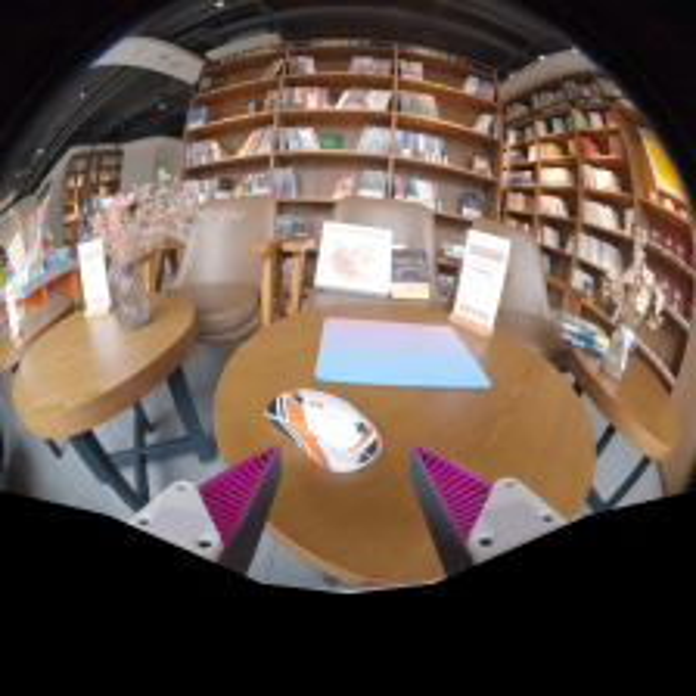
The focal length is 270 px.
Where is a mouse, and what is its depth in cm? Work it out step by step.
Position in the image: (327, 430)
Edge pixels: (305, 449), (347, 403)
Size in the image = sqrt((347 - 305)^2 + (449 - 403)^2) = 62 px
Physical size ≈ 6.2 cm
Distance from the camera = focal length * physical size / size in the image = 270 * 6.2 / 62 = 27.0 cm
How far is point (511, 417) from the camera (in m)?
0.310
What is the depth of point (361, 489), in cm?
22.1
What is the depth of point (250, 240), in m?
1.077
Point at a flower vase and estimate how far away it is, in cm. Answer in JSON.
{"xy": [128, 296], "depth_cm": 40.8}
